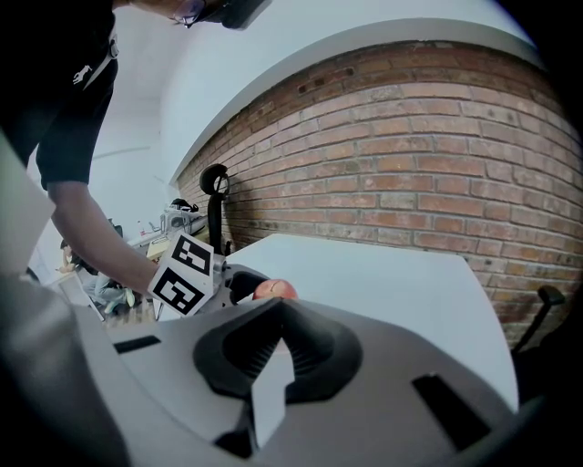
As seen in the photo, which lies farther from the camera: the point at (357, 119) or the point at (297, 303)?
the point at (357, 119)
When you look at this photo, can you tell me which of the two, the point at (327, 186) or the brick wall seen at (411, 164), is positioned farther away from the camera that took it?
the point at (327, 186)
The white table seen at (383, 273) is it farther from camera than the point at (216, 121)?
no
